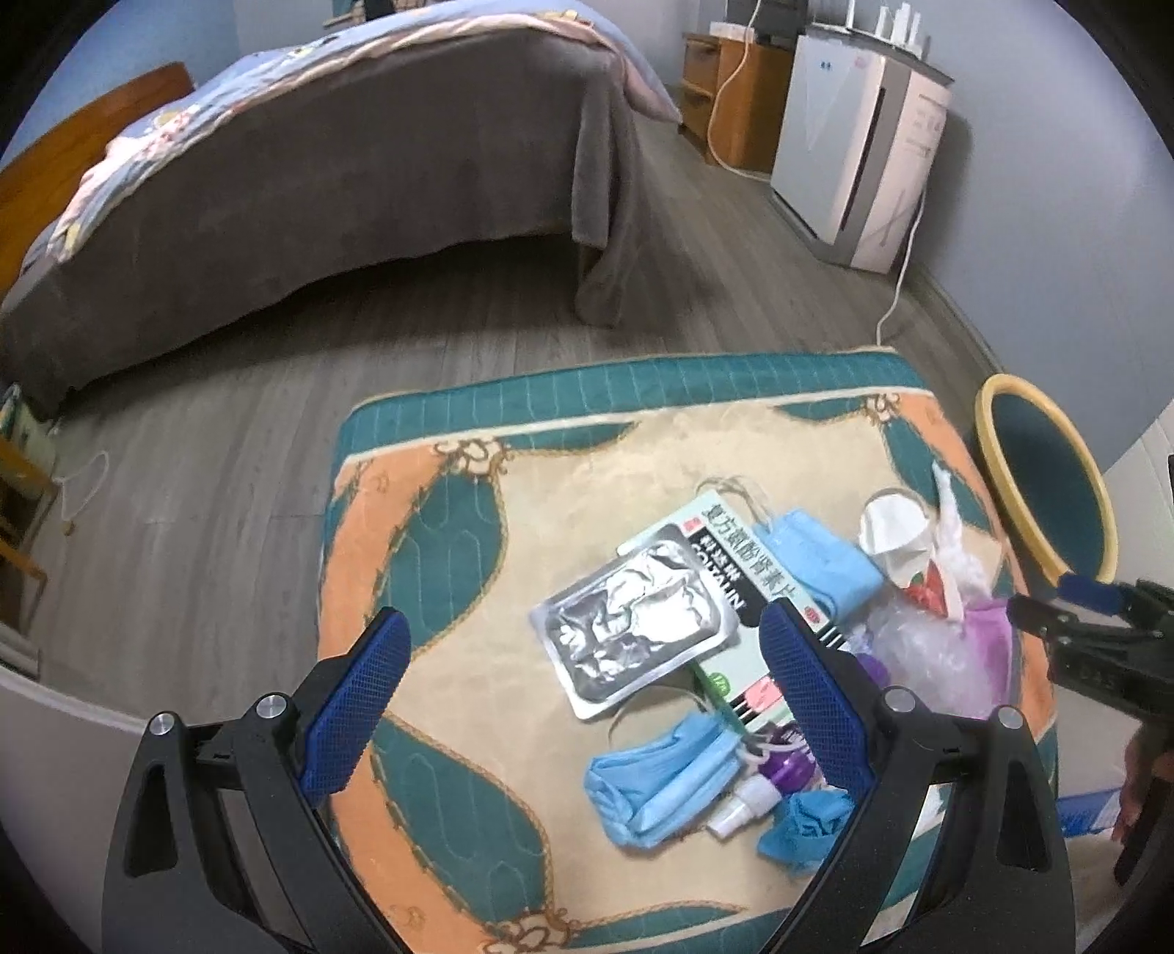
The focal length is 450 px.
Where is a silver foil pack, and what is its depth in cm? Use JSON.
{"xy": [634, 630], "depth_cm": 21.5}
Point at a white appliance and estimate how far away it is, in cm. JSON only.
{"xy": [858, 147], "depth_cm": 61.8}
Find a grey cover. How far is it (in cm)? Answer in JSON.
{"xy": [330, 183], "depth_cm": 48.9}
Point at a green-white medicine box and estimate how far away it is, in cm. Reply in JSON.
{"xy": [734, 557], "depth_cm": 23.9}
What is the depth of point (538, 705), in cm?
21.6
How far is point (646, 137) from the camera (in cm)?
138.0
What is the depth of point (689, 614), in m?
0.215
